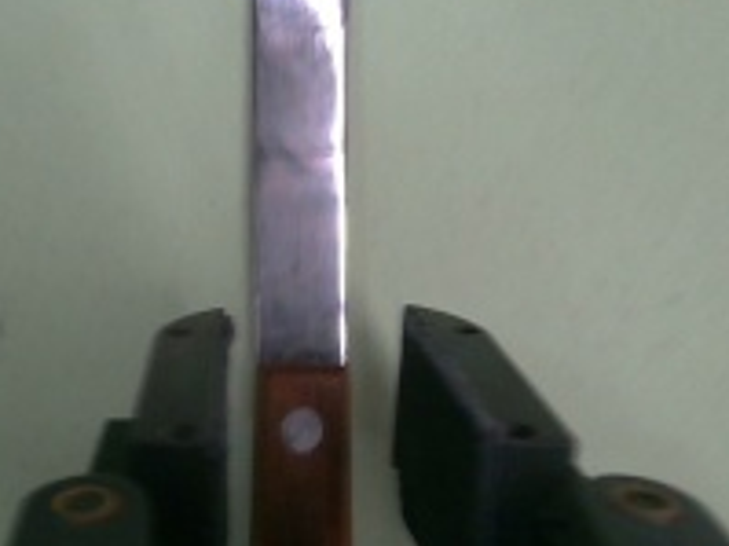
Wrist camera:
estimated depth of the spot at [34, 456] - 11.8 cm
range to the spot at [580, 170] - 13.1 cm
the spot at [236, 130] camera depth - 12.7 cm
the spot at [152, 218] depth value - 12.4 cm
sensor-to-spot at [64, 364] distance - 12.0 cm
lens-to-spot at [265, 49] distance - 12.8 cm
